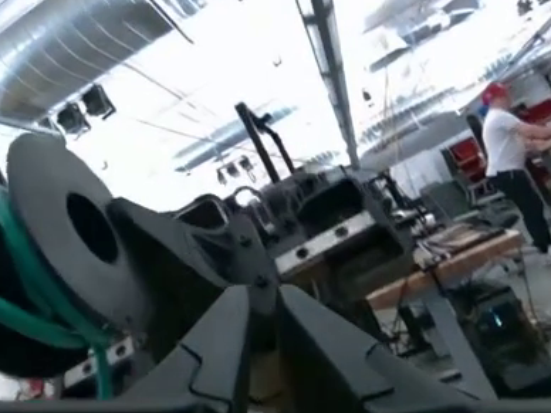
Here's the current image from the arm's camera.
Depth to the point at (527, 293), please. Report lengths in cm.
369.9 cm.
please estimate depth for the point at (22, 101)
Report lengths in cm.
270.8 cm.
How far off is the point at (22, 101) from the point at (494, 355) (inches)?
118.7 in.
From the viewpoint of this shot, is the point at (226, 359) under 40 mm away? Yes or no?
No.
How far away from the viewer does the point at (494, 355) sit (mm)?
2368 mm.
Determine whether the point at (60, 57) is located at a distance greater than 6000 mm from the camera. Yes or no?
No.
